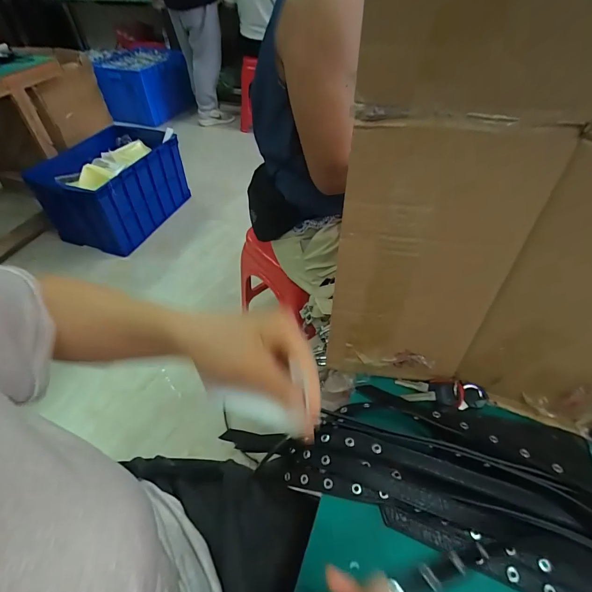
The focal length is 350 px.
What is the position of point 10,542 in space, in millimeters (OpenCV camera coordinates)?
(-137, 118, 168)

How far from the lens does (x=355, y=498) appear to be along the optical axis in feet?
1.219

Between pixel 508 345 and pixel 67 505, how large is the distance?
1.362ft

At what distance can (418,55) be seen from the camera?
8.95 inches

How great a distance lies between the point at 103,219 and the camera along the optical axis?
1.426 metres

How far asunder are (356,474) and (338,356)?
140 mm

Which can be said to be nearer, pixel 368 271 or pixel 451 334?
pixel 368 271

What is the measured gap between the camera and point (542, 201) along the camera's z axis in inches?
11.23

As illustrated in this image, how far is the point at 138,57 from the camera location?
7.350 feet

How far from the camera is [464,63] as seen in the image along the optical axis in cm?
25.2

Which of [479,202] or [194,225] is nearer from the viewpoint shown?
[479,202]

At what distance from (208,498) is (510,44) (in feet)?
1.772

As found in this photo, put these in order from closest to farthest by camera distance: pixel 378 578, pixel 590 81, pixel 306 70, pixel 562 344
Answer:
pixel 378 578 → pixel 590 81 → pixel 562 344 → pixel 306 70

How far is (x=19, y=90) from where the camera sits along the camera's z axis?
1.374 metres

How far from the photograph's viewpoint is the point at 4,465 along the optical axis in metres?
0.183

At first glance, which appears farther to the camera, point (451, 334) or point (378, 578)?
point (451, 334)

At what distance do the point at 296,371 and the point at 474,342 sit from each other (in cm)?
24.4

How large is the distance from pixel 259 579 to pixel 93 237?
1484 mm

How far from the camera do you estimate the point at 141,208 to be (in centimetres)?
156.7

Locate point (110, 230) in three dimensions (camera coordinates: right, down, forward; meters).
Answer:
(-0.768, -0.272, 1.450)

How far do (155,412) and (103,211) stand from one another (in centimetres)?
82.3

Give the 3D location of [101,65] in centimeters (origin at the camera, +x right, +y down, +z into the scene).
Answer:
(-115.3, -136.6, 207.7)

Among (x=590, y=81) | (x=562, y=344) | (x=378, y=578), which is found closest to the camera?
(x=378, y=578)
